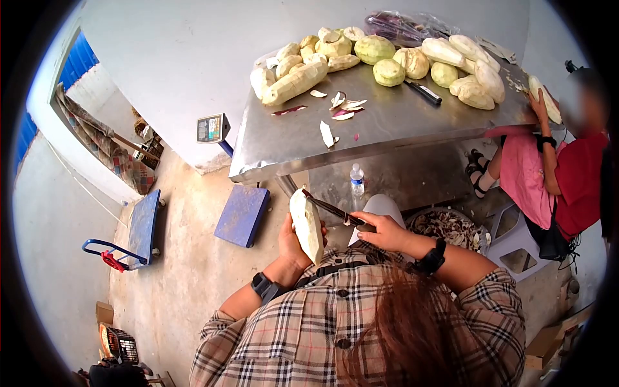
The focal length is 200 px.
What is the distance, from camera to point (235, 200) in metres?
1.293

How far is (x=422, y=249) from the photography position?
32.0cm

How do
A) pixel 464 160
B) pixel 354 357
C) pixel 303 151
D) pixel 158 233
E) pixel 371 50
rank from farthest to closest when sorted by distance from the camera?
1. pixel 158 233
2. pixel 464 160
3. pixel 371 50
4. pixel 303 151
5. pixel 354 357

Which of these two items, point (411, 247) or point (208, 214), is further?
point (208, 214)

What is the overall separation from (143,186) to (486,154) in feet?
11.331

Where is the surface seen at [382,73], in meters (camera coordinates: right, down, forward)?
(0.184, -0.323, 0.437)

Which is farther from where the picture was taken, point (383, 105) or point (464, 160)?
point (464, 160)

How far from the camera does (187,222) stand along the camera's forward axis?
1464 millimetres

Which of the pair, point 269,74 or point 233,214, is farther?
point 233,214

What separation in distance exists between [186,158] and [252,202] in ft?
3.102

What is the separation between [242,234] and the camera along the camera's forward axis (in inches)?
44.98

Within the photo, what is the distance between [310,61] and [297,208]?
1.668 feet

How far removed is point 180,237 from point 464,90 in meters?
1.951

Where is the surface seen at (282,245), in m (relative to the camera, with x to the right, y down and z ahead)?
(-0.061, 0.103, 0.378)

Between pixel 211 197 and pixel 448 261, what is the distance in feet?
5.382

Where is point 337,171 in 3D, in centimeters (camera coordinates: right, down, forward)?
(13.7, -12.0, 111.3)

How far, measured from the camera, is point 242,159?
0.443 m

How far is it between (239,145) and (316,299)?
422 mm

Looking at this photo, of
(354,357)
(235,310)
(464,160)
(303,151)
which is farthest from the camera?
(464,160)

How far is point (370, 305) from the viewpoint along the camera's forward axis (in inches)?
7.60

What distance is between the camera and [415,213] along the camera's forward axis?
93.8cm

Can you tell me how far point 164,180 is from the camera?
72.63 inches

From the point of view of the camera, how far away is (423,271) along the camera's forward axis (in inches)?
12.70
